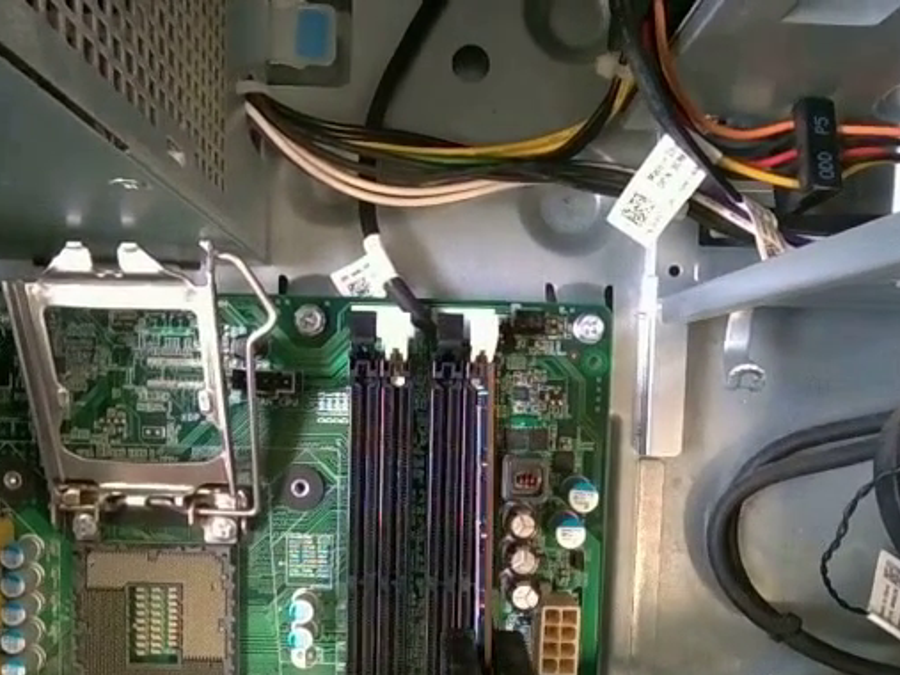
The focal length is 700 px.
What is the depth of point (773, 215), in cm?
15.9
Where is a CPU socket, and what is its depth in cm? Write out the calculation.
Pixel: (150, 611)
Edge pixels: (77, 624), (233, 624)
Span in pixels = 233 - 77 = 156 px
True span ≈ 4.1 cm
Depth = focal length × true span / span in pixels = 700 × 4.1 / 156 = 18.4 cm
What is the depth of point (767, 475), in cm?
19.2
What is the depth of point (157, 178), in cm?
11.1
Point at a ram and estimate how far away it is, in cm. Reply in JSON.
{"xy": [485, 514], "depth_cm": 17.4}
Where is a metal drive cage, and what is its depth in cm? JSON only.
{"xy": [828, 265], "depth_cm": 10.8}
